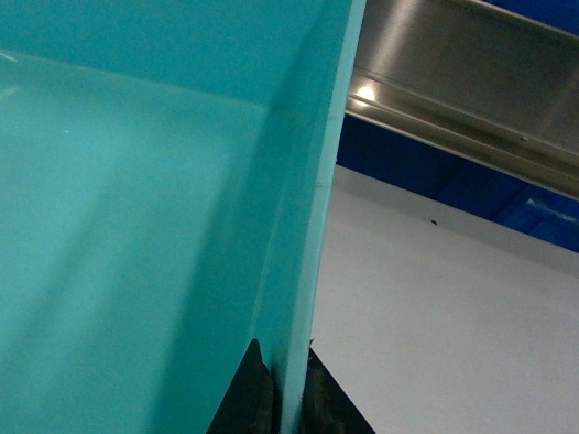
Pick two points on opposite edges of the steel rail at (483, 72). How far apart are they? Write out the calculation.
True size ~ 10.3 cm
Opposite edges: (454, 152), (506, 11)
Apparent size = sqrt((506 - 454)**2 + (152 - 11)**2) = 150 px
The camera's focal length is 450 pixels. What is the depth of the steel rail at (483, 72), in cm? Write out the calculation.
Depth = focal length * true size / apparent size = 450 * 10.3 / 150 = 30.9 cm
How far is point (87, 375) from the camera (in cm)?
17.8
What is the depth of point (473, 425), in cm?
30.3
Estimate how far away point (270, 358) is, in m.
0.092
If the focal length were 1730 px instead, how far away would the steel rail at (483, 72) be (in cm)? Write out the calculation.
Depth = focal length * true size / apparent size = 1730 * 10.3 / 150 = 118.8 cm
